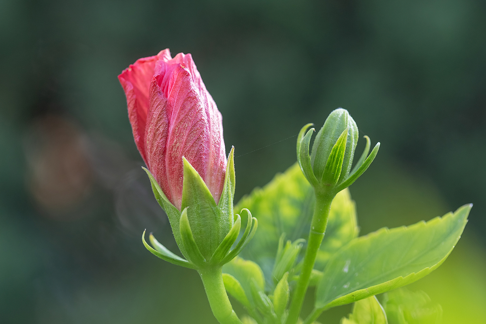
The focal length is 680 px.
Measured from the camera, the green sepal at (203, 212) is 17.9cm away.
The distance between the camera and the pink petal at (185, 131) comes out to 18.1cm.
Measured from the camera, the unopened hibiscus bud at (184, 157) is 17.5cm away.
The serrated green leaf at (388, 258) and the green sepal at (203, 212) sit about 6.0cm from each other.
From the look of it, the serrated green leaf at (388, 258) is 20.1cm from the camera.
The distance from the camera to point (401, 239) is 20.2cm.
